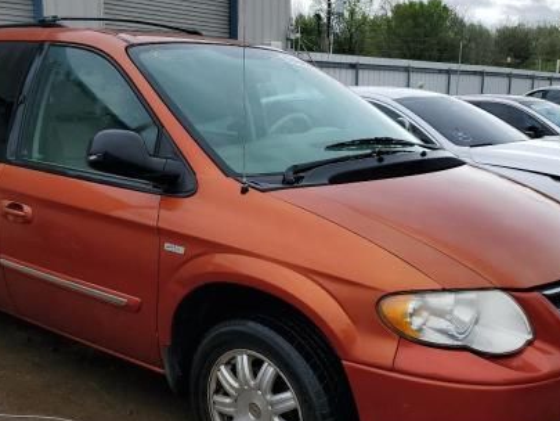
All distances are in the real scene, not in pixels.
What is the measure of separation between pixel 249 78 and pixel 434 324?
5.59 feet

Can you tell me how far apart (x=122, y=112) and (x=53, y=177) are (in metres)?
0.46

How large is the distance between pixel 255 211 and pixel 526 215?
107 centimetres

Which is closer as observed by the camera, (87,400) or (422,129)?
(87,400)

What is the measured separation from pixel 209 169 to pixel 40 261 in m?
1.06

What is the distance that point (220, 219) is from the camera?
2.67 m

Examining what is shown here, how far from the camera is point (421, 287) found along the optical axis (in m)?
2.29

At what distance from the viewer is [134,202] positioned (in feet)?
9.62

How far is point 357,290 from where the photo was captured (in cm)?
233

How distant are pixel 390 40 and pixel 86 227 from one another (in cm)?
6248

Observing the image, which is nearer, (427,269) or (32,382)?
(427,269)

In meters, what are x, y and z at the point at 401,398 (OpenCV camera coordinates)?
(0.38, 0.59, 2.26)

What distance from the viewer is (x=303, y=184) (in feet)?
9.05

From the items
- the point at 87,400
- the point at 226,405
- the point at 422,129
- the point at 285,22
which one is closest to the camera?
the point at 226,405

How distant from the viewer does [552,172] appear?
5.62m

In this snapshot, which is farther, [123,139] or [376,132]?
[376,132]

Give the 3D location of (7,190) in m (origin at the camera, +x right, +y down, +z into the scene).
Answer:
(-1.31, -0.10, 3.42)

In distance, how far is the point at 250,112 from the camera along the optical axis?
10.6 ft

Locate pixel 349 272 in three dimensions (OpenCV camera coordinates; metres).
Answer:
(0.22, 0.20, 2.36)

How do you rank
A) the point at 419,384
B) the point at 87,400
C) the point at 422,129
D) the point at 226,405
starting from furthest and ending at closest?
the point at 422,129, the point at 87,400, the point at 226,405, the point at 419,384

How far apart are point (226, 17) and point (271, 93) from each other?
11428 mm

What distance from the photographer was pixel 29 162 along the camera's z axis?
134 inches

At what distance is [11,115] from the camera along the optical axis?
357 centimetres
